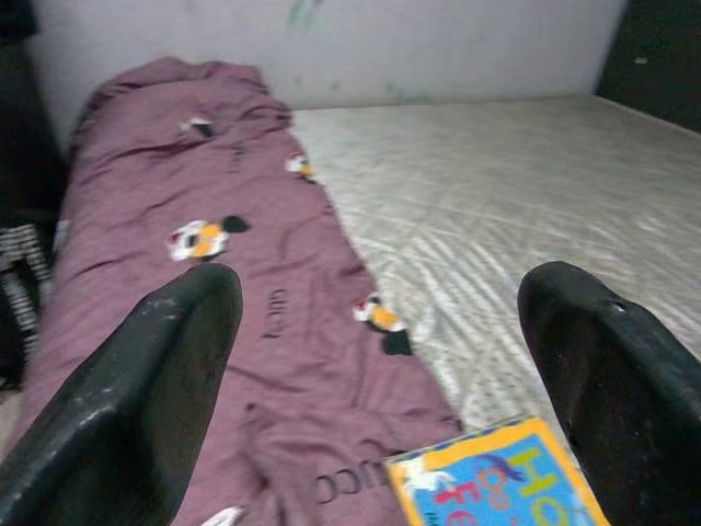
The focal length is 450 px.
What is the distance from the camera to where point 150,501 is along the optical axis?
6.6cm

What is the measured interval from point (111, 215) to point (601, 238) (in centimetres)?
85.5

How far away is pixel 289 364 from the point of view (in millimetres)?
504

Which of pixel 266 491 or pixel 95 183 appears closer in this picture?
pixel 266 491

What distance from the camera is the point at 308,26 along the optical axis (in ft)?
3.984

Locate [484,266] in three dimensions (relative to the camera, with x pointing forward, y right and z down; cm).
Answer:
(70.8, 20.8, 0.6)

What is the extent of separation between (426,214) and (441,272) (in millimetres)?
183

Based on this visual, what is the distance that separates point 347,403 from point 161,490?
0.406 metres

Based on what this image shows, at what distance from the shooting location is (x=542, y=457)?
1.402 ft

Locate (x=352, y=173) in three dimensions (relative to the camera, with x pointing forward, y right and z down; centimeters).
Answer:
(96.6, -0.2, -19.2)

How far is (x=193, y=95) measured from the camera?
1056 mm

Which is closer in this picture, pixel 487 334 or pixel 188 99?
pixel 487 334

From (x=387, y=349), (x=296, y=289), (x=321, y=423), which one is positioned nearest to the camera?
(x=321, y=423)

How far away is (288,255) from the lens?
67.6cm

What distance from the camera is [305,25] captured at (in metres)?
1.210

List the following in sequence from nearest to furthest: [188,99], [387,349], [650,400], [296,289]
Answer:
1. [650,400]
2. [387,349]
3. [296,289]
4. [188,99]

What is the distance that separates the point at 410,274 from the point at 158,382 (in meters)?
0.630

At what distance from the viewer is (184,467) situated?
0.076 meters

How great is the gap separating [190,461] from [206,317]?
0.083 ft

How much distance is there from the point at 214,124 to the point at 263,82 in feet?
0.867

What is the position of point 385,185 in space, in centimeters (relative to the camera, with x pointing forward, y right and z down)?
(92.9, 6.6, -16.0)

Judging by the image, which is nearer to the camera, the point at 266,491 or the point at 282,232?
the point at 266,491

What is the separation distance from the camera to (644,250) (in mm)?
780
